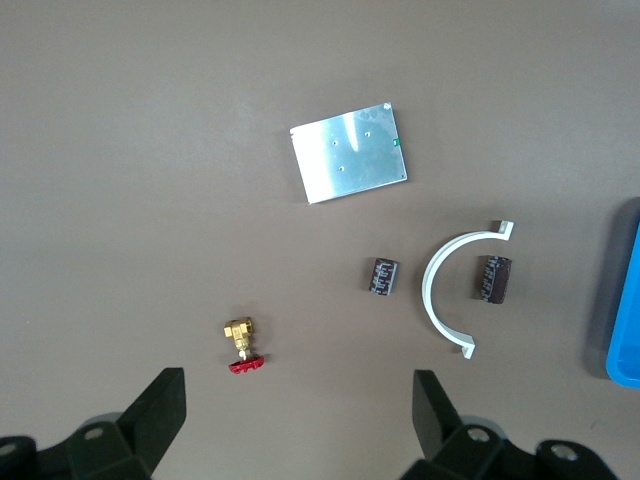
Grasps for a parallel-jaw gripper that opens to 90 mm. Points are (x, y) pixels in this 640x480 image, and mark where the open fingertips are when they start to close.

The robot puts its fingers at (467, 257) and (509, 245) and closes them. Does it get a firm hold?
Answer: No

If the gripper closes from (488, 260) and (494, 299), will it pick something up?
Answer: No

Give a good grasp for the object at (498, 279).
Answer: [[468, 272], [517, 278]]

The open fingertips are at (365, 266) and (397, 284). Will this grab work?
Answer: Yes

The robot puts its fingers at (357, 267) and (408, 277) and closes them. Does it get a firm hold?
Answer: Yes

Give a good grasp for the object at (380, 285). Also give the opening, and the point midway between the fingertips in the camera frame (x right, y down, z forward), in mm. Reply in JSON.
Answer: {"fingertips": [[365, 270], [399, 277]], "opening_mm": 50, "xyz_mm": [84, 42, 549]}

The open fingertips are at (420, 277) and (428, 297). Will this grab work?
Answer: No

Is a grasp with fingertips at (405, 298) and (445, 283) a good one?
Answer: Yes

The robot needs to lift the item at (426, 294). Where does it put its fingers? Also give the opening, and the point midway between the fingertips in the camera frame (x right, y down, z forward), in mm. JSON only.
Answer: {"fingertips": [[416, 273], [436, 278]], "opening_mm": 30, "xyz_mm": [146, 44, 546]}

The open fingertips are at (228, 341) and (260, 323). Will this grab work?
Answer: Yes

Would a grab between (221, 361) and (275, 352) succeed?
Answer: Yes

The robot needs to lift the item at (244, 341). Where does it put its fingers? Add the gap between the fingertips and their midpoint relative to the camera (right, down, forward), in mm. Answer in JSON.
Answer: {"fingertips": [[231, 344], [258, 339]], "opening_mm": 42, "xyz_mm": [-116, 146, 578]}

